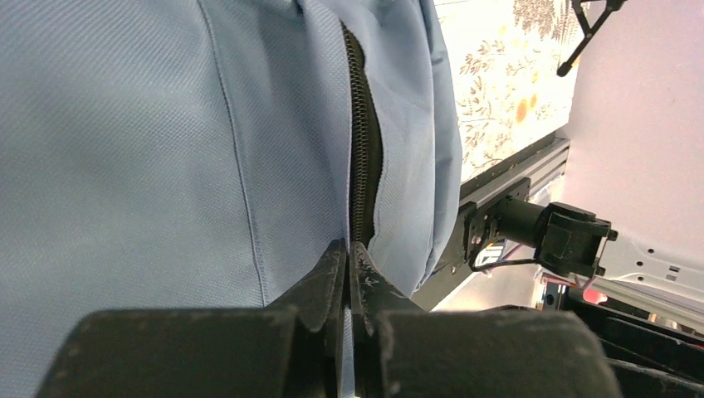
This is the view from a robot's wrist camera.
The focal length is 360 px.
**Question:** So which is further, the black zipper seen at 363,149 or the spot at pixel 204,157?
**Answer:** The spot at pixel 204,157.

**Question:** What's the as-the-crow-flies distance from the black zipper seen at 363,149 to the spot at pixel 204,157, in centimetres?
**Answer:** 8.9 centimetres.

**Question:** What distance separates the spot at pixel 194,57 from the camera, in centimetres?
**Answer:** 17.9 centimetres.

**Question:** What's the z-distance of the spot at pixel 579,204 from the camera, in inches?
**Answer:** 30.1 inches.

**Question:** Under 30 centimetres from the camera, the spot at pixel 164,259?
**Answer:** Yes.

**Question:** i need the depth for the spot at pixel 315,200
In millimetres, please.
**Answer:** 224 millimetres.

